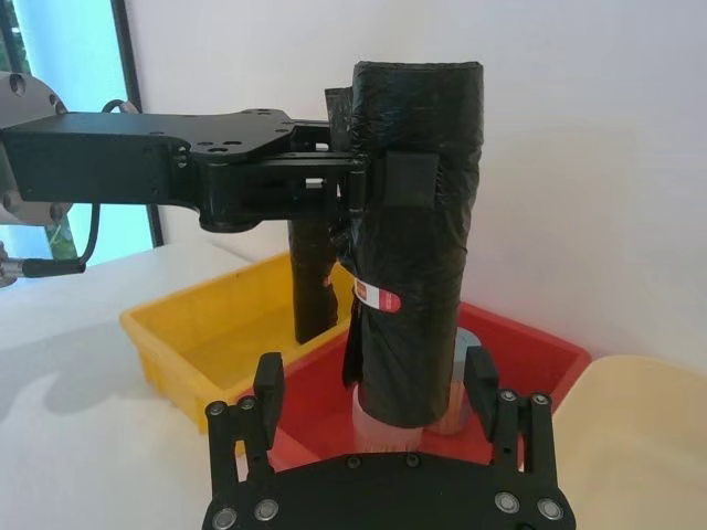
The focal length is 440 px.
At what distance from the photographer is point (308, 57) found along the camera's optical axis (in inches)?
20.01

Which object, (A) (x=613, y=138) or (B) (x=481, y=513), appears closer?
(B) (x=481, y=513)

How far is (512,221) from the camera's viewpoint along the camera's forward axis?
0.41 m

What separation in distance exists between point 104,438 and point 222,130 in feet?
1.12

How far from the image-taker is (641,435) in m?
0.36

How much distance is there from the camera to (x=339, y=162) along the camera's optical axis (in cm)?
14.2

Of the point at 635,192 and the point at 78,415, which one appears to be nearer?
the point at 635,192

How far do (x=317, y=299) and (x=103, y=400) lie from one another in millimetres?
230

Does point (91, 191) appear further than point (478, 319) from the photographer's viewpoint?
No

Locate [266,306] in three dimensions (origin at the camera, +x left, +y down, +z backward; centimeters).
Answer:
(11.3, 5.3, -55.1)

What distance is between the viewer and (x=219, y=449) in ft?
0.43

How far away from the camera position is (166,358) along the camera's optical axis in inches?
14.24

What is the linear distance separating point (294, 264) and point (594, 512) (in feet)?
1.02

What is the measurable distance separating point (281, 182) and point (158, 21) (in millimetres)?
720

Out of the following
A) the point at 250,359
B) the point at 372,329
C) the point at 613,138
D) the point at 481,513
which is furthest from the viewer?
the point at 250,359

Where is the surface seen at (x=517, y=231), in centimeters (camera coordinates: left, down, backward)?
(-15.3, -3.2, -40.9)

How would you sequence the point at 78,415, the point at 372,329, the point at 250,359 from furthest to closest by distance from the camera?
1. the point at 250,359
2. the point at 78,415
3. the point at 372,329

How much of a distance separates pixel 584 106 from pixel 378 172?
0.867 feet

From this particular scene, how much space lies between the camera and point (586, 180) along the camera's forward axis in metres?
0.35

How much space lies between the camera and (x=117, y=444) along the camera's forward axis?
37.3 centimetres

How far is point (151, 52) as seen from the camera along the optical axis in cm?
73.7

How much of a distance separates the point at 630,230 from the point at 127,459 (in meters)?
0.45

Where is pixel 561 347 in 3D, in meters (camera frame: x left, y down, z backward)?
(-0.185, 0.074, -0.387)
